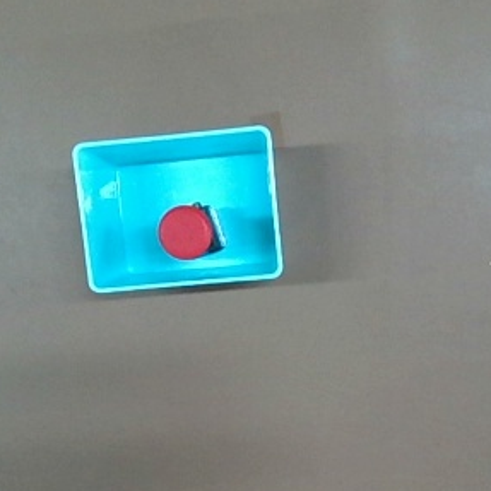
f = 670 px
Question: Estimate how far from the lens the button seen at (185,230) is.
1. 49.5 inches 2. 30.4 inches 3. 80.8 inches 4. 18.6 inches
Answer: 4

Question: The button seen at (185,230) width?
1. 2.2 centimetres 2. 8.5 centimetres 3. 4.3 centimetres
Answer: 3

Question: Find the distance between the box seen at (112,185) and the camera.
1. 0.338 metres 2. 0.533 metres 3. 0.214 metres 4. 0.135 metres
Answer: 2

